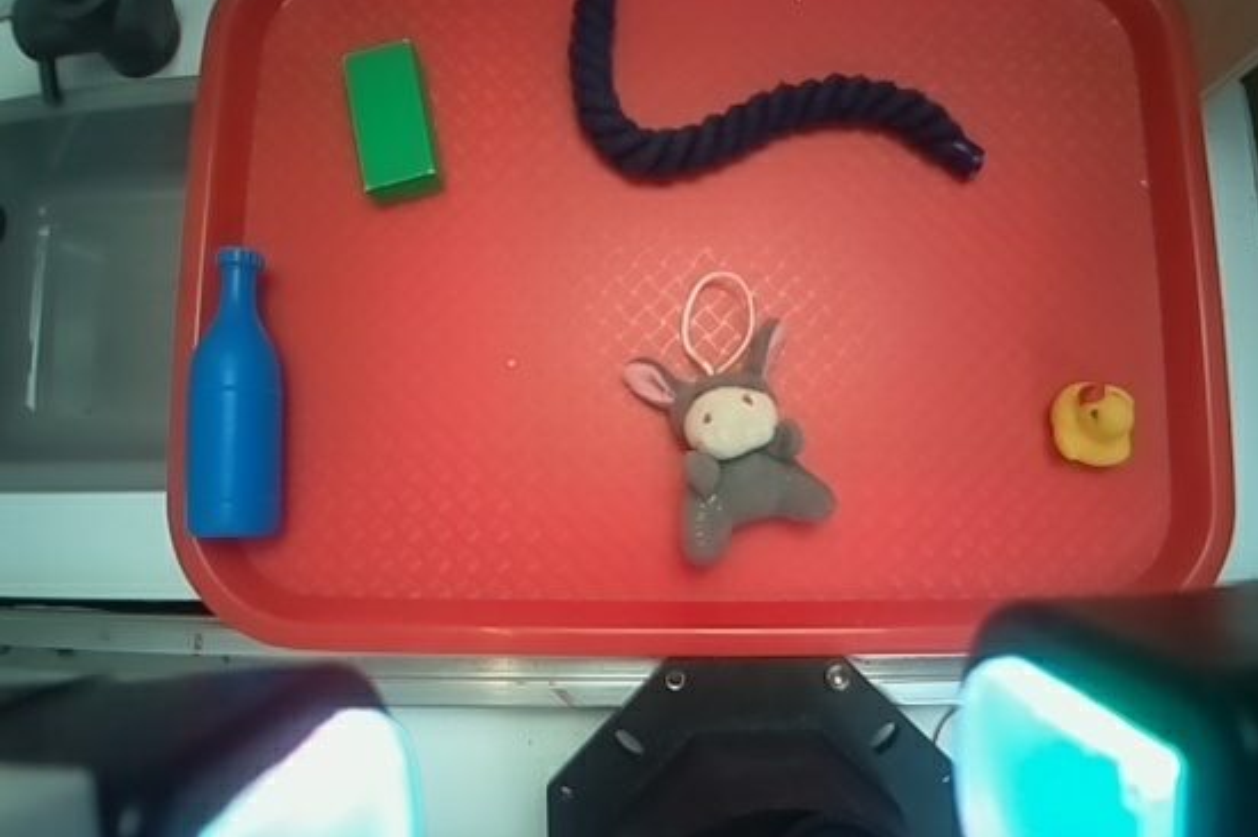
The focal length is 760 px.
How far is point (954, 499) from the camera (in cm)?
29.4
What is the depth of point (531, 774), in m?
0.28
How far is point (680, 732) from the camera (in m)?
0.27
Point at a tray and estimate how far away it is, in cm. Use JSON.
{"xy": [486, 488], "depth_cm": 28.8}
